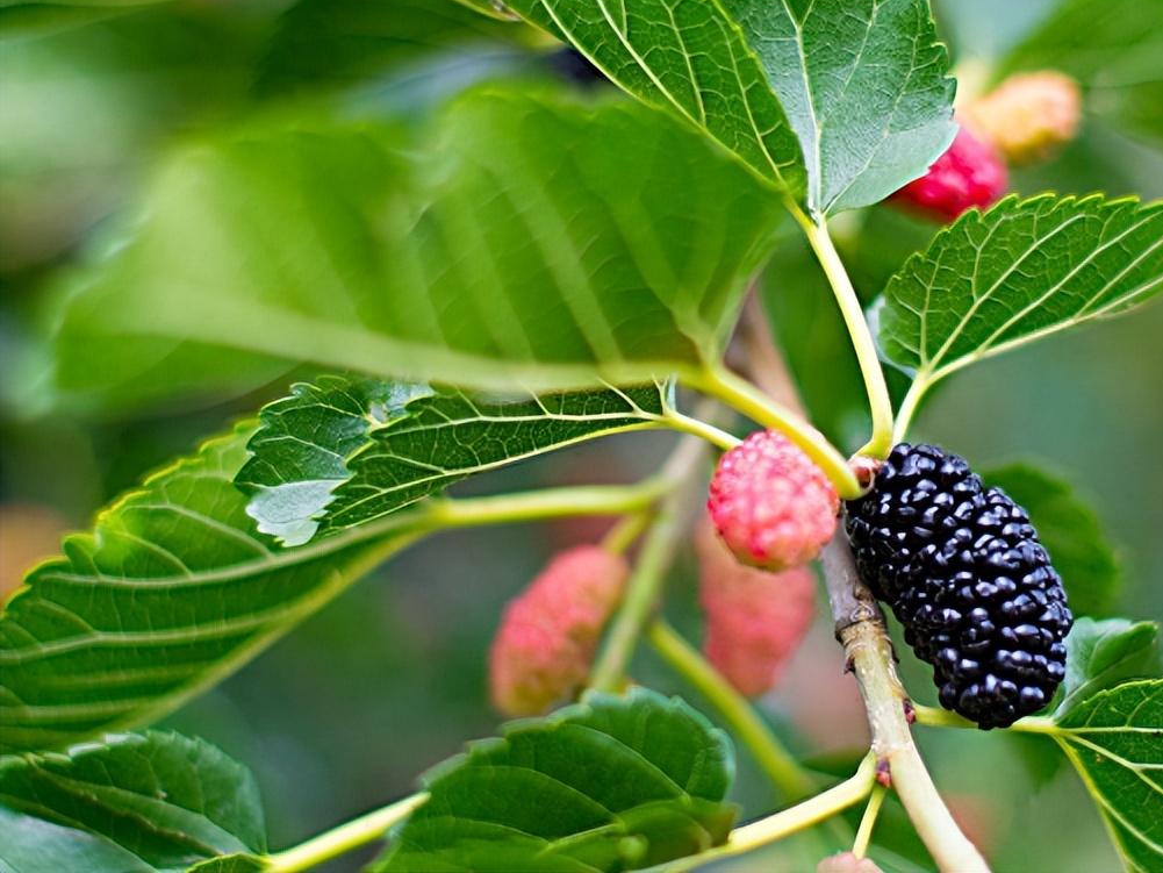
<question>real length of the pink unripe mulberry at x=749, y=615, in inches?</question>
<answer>Estimated 0.7in.</answer>
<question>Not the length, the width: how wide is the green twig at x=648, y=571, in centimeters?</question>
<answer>I'd put it at 0.3cm.</answer>
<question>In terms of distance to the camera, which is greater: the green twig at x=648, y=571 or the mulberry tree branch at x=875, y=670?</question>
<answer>I think the green twig.</answer>
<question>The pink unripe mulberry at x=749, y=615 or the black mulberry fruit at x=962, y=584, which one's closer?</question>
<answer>The black mulberry fruit is closest.</answer>
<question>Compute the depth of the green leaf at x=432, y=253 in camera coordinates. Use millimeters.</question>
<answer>129mm or so.</answer>
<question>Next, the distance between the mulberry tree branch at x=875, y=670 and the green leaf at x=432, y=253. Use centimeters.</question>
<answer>About 4.7cm, straight-line.</answer>
